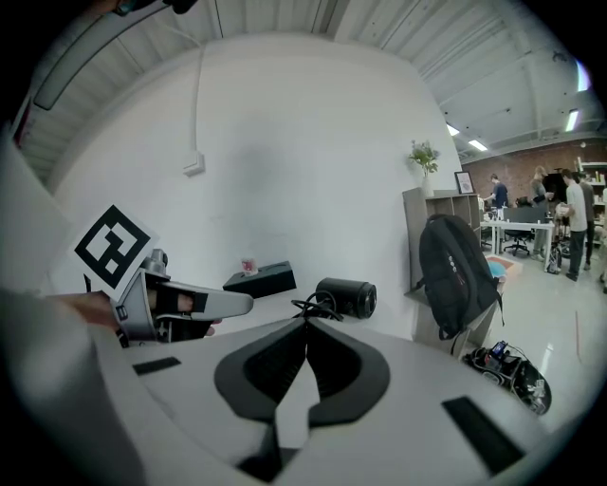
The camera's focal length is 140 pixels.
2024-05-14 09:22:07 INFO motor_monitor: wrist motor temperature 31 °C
How much distance separates the camera from the spot at pixel (251, 193)? I need it in m. No need to be exact.
0.56
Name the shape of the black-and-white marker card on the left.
Square.
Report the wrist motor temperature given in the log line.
31 °C
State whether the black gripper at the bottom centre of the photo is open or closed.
The gripper's fingertips are together, so it looks closed.
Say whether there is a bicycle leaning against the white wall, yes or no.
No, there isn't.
What's the 3D distance the spot at pixel (234, 201) to the spot at (347, 297)? I need it in m. No need to be exact.
0.56
What's the depth of the spot at (347, 297) in this frame? I need it in m. No need to be exact.
0.25
